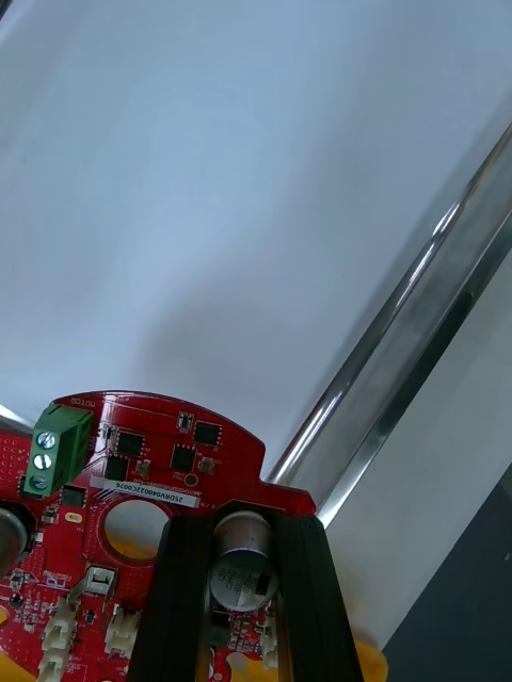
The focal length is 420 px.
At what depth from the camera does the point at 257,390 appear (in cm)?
21.5

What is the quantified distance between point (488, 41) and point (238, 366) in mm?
204

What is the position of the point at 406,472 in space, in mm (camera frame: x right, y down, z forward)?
(94, 83, 244)

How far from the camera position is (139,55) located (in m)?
0.180

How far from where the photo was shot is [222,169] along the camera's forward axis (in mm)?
194

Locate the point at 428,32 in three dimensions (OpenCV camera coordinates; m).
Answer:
(0.088, -0.144, 0.200)

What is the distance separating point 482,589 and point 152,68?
355mm

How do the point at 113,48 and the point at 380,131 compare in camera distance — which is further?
the point at 380,131

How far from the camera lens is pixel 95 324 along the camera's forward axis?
196 mm

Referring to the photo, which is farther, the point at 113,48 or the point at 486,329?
the point at 486,329

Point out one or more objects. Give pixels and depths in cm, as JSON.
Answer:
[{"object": "round red circuit board", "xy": [160, 448], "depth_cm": 10.9}, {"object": "metal tray", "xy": [405, 352], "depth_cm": 21.3}]

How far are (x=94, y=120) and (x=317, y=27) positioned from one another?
0.362 feet

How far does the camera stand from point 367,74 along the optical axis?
0.651 ft

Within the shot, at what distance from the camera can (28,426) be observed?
0.651 ft

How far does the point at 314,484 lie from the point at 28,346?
156 mm

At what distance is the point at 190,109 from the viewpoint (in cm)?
18.7

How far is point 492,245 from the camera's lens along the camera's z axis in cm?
21.6

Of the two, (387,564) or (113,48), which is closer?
(113,48)
